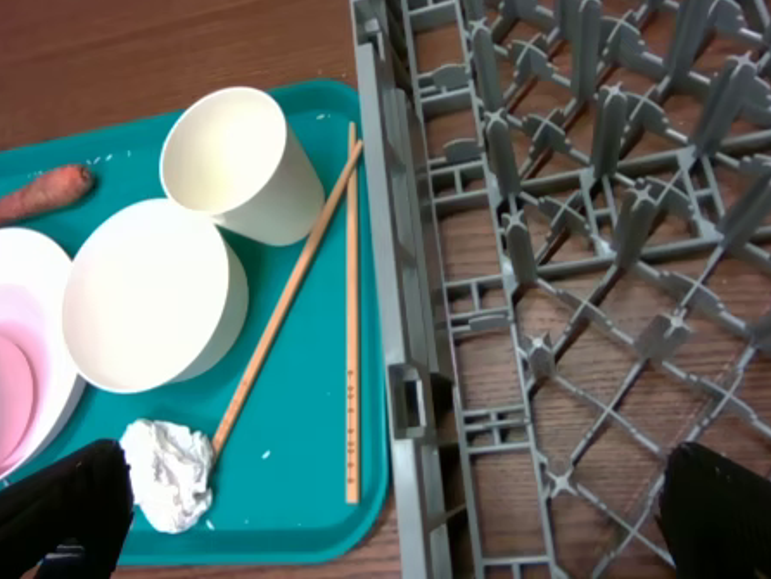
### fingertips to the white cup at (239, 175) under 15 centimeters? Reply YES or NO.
NO.

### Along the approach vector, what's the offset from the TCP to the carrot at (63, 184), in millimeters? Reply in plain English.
Only counting the approach direction, the carrot at (63, 184) is forward of the fingertip plane by 327 millimeters.

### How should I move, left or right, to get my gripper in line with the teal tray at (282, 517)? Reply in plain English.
Relative to my fingers, the teal tray at (282, 517) is on my left.

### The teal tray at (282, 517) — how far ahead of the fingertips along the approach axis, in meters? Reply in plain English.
The gripper's remaining advance to be level with the teal tray at (282, 517) is 0.16 meters.

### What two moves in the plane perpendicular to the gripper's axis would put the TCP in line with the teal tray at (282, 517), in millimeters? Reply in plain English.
To center the teal tray at (282, 517) on the tool axis, the gripper moves 65 millimeters to the left and 193 millimeters down.

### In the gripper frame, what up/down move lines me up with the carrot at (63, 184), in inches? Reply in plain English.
The TCP, moving up or down in the end effector's frame to center on the carrot at (63, 184), needs to go 2 inches down.

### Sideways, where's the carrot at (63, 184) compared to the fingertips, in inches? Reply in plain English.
The off-center distance of the carrot at (63, 184) from the gripper centerline is 10 inches to the left.

